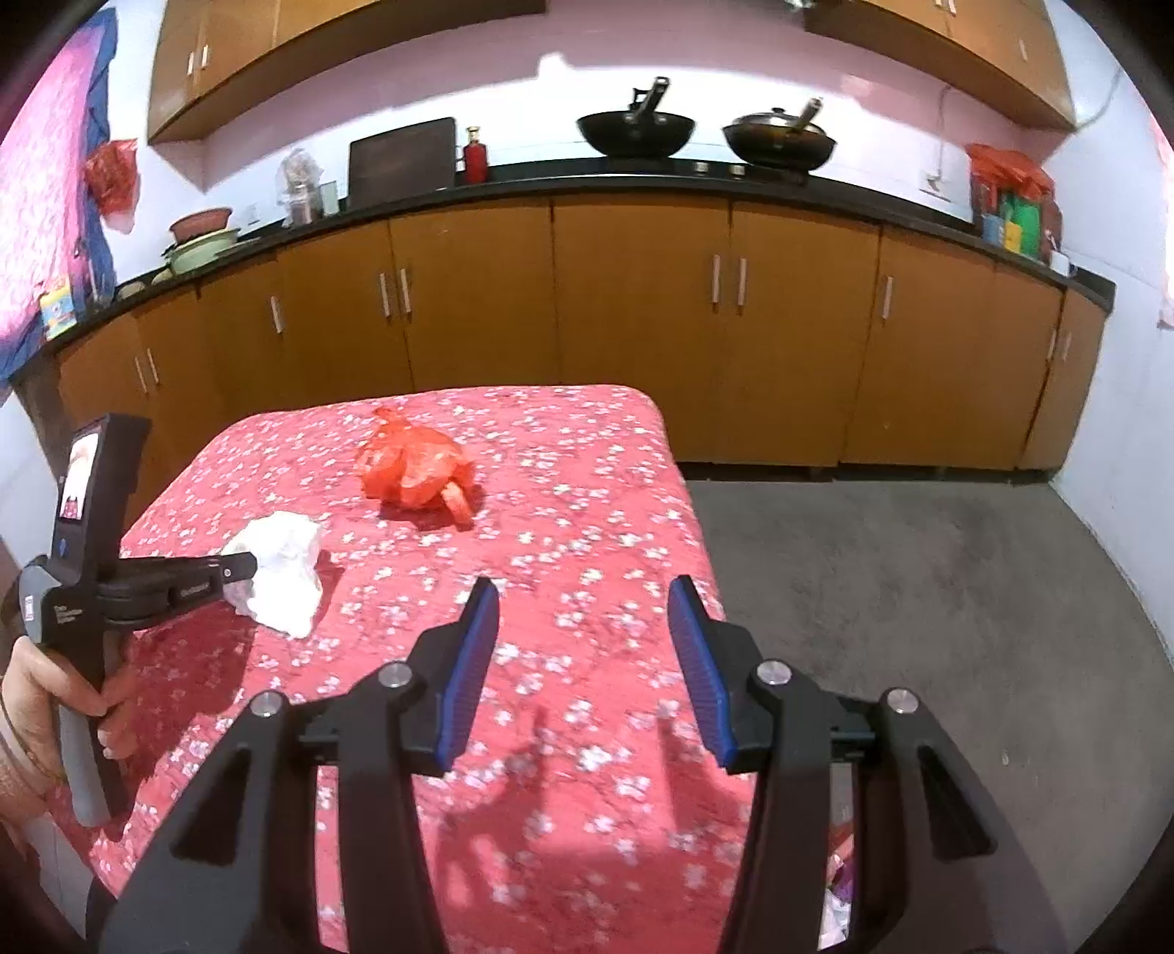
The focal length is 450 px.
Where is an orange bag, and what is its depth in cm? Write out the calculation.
Position in the image: (412, 467)
Edges: (406, 510), (435, 429)
Apparent span = sqrt((435 - 406)**2 + (510 - 429)**2) = 86 px
Physical span ~ 5.8 cm
Distance from the camera = focal length * physical span / apparent span = 450 * 5.8 / 86 = 30.3 cm
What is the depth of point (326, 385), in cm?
110.8
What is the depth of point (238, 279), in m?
0.928
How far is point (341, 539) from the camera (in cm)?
29.3
